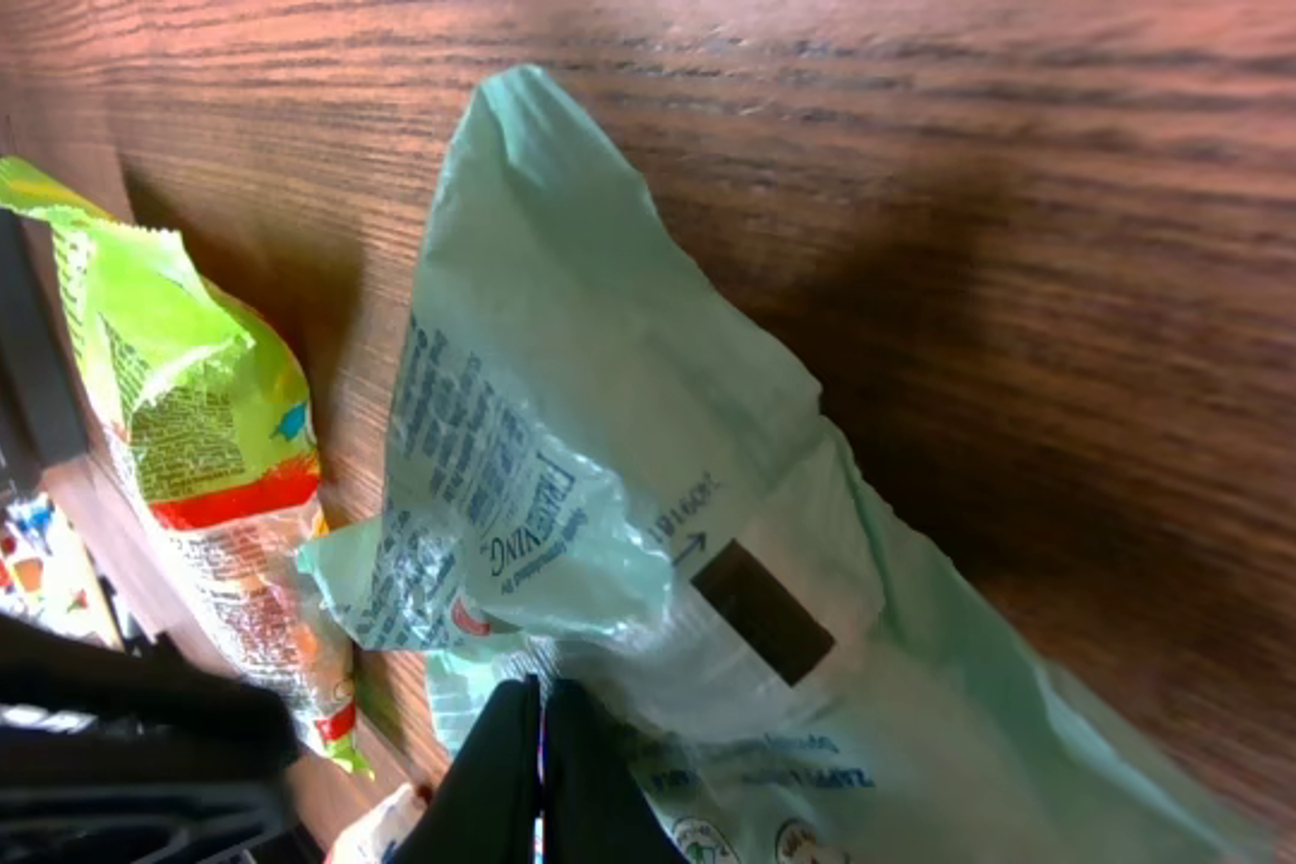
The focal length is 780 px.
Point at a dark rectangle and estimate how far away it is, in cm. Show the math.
Pixel: (764, 610)
Opposite edges: (712, 562), (814, 664)
Size in the image = √((814 - 712)² + (664 - 562)²) = 144 px
Physical size ≈ 1.2 cm
Depth = focal length × physical size / size in the image = 780 × 1.2 / 144 = 6.5 cm
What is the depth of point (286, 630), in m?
0.21
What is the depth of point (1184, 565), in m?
0.06
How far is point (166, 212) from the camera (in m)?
0.22
